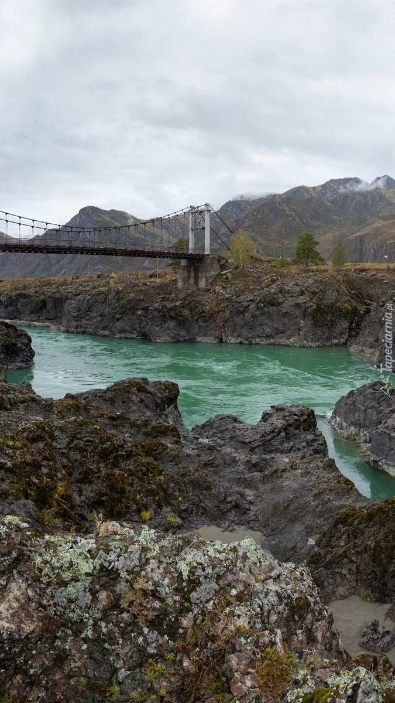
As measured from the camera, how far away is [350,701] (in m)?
2.31

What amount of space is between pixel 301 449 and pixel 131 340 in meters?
39.3

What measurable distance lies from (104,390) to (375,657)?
1030 centimetres

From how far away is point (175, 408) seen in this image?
13852mm

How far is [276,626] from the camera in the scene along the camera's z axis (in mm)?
2979

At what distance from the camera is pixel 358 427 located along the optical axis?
1466 cm

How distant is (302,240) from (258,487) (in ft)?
164

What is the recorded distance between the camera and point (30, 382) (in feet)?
82.7

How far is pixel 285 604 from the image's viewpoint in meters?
3.14

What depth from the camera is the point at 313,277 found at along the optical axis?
4681cm

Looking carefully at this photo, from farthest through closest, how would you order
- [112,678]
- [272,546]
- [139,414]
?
[139,414] → [272,546] → [112,678]

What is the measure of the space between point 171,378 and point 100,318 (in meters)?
28.8

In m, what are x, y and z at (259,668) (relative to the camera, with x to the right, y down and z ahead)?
(0.39, 1.97, 2.59)

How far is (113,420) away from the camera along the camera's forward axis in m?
9.41

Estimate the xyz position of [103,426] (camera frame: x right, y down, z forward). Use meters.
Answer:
(-2.03, 1.61, 8.98)

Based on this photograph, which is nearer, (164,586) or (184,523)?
(164,586)

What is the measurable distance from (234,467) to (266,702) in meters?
6.39

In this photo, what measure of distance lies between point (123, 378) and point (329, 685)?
24331 mm

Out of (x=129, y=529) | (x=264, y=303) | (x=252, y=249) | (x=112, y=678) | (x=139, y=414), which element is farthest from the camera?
(x=252, y=249)

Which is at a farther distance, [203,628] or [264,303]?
[264,303]

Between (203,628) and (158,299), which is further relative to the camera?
(158,299)

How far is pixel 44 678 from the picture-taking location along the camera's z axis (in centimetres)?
262

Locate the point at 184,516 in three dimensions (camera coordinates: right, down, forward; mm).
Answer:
(-197, 2525, 6383)
